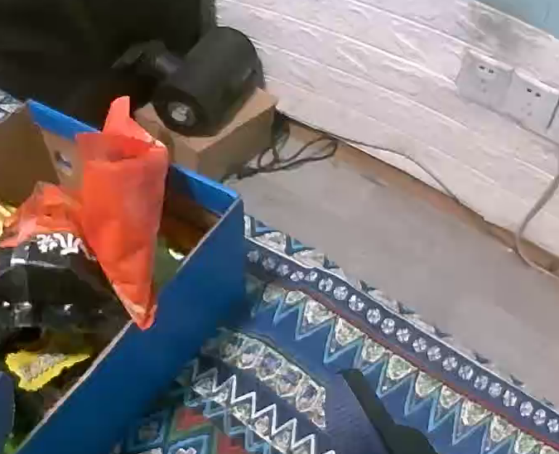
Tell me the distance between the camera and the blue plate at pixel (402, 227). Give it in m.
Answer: The camera can't see the blue plate from here.
